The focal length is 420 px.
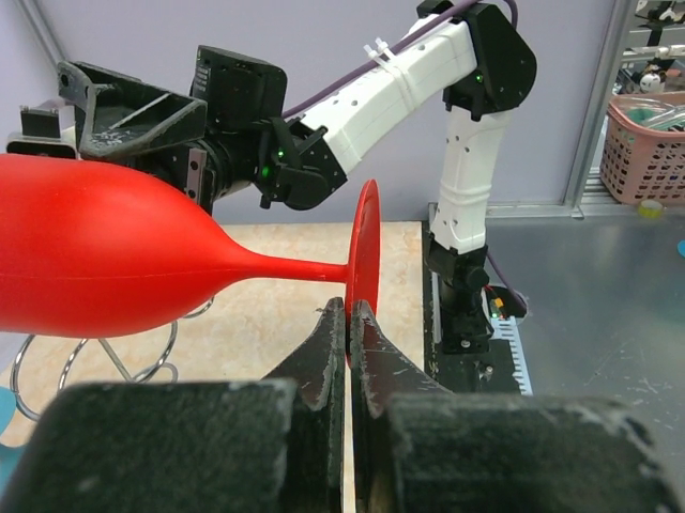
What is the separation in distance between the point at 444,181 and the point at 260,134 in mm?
269

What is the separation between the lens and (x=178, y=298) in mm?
163

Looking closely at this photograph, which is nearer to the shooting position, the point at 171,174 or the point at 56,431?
the point at 56,431

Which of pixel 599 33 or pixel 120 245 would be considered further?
pixel 599 33

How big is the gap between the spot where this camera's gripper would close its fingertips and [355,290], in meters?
0.008

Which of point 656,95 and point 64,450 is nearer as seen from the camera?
point 64,450

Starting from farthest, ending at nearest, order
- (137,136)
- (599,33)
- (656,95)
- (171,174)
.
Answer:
(656,95)
(599,33)
(171,174)
(137,136)

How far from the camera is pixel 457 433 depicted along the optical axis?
0.106ft

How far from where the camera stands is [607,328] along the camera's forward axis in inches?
24.78

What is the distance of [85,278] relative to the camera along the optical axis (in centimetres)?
14.7

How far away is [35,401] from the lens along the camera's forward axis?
0.64 meters

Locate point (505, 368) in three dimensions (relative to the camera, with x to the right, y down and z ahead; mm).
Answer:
(226, 159, 595)

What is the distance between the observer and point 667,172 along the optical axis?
0.78 metres

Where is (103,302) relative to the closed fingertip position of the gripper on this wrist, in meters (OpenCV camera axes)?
(-0.091, -0.002, 0.003)

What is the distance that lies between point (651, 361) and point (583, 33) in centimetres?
53.0

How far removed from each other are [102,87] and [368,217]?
193 millimetres

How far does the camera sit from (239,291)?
0.79m

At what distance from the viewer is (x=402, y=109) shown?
413 mm

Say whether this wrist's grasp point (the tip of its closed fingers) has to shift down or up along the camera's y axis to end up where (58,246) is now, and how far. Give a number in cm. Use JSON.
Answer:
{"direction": "up", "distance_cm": 2.3}

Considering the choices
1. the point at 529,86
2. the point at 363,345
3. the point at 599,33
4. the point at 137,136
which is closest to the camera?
the point at 363,345

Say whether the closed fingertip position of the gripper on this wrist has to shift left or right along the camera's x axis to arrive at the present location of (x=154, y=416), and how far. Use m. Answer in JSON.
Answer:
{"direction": "left", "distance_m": 0.017}

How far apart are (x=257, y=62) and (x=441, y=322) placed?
480 mm

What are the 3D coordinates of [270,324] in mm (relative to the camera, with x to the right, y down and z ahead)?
(-133, 115, 717)

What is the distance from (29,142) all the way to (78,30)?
2.210 feet

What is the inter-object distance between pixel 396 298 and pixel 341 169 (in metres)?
0.38

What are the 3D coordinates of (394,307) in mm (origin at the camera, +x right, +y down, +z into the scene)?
(80, 86, 718)

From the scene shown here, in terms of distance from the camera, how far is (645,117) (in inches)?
32.83
